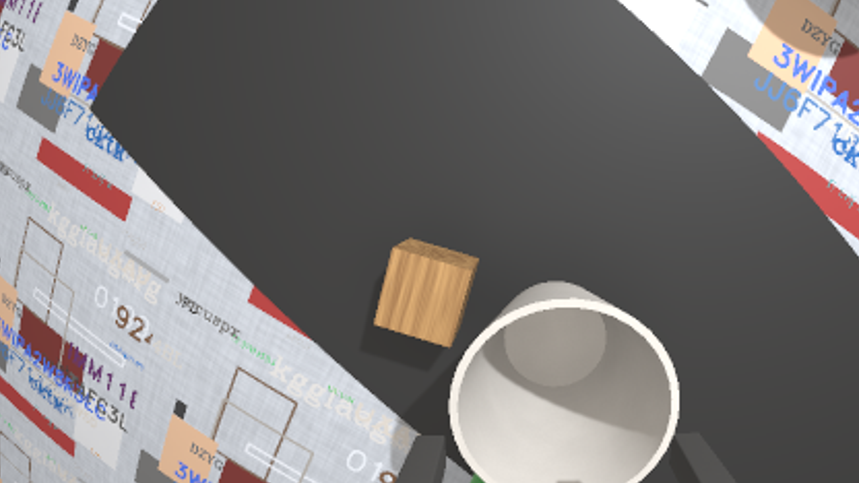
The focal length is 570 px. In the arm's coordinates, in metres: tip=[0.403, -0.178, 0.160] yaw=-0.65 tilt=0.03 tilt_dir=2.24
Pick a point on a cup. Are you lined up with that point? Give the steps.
Cup: at (564, 399)
Where the gripper would land: (546, 319)
Gap right in the image ≈ 0.009 m
Gap up in the image ≈ -0.037 m
Image right, in the arm's axes = (cos(yaw), sin(yaw)) = (cos(-0.65), sin(-0.65)) = (0.796, -0.605)
Image up, in the arm's axes = (-sin(yaw), cos(yaw)) = (0.605, 0.796)
Move = gap right × image right + gap up × image up = 0.009 × (0.796, -0.605) + (-0.037) × (0.605, 0.796) = (-0.015, -0.035) m
Goal = tip + move = (0.403, -0.178) + (-0.015, -0.035) = (0.388, -0.213) m
Distance to move = √((-0.015)² + (-0.035)²) = 0.038 m
Lined up (within 0.02 m)? 0.038 ≥ 0.02, so no
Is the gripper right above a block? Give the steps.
Block: at (426, 292)
Where the gripper would land: (546, 319)
Gap right in the image ≈ -0.054 m
Gap up in the image ≈ 0.022 m
Image right, in the arm's axes = (cos(yaw), sin(yaw)) = (cos(-0.65), sin(-0.65)) = (0.796, -0.605)
Image up, in the arm's axes = (-sin(yaw), cos(yaw)) = (0.605, 0.796)
Move = gap right × image right + gap up × image up = -0.054 × (0.796, -0.605) + 0.022 × (0.605, 0.796) = (-0.030, 0.050) m
Goal = tip + move = (0.403, -0.178) + (-0.030, 0.050) = (0.373, -0.128) m
Distance to move = √((-0.030)² + 0.050²) = 0.058 m
Lined up (within 0.02 m)? 0.058 ≥ 0.02, so no
